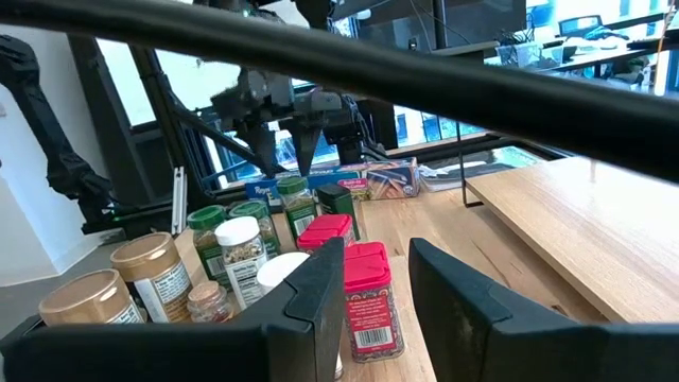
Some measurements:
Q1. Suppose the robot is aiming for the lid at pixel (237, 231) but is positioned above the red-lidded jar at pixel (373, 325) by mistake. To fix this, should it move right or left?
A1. left

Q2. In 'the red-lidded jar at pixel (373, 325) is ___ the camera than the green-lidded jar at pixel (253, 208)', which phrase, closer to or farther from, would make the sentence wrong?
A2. farther from

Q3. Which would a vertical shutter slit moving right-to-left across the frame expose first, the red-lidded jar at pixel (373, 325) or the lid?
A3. the red-lidded jar

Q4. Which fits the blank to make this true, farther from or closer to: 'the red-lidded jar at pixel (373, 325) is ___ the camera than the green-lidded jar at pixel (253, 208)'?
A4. closer to

